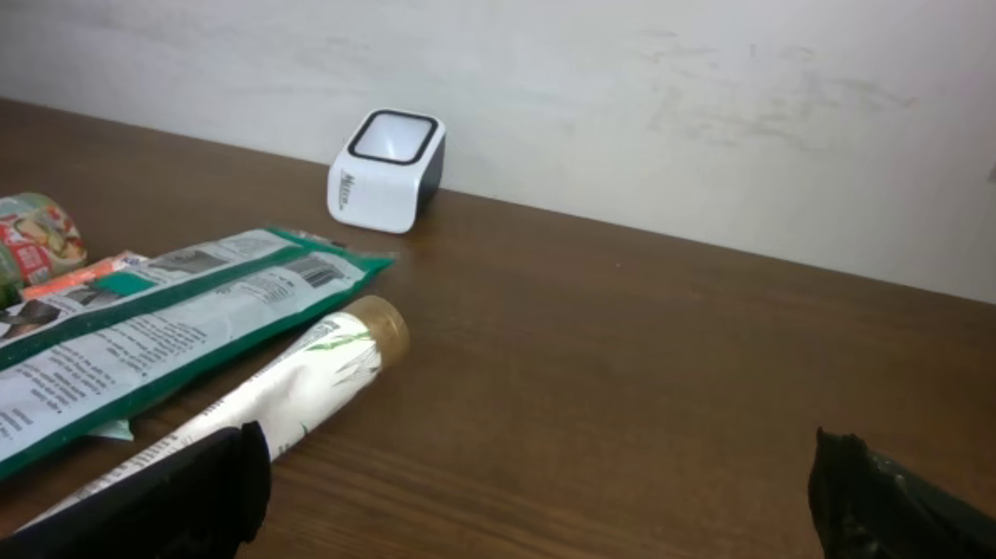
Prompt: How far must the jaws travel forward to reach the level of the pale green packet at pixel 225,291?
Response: ~217 millimeters.

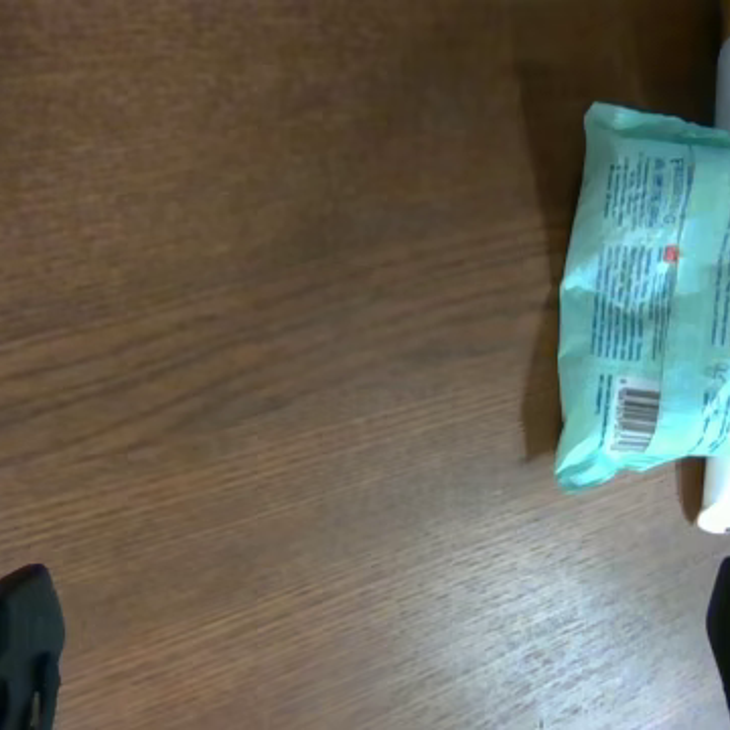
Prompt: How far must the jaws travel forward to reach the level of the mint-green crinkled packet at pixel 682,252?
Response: ~135 millimeters.

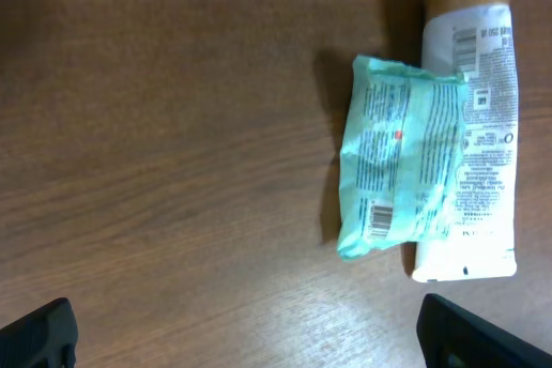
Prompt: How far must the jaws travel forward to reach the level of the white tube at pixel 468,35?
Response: ~168 millimeters.

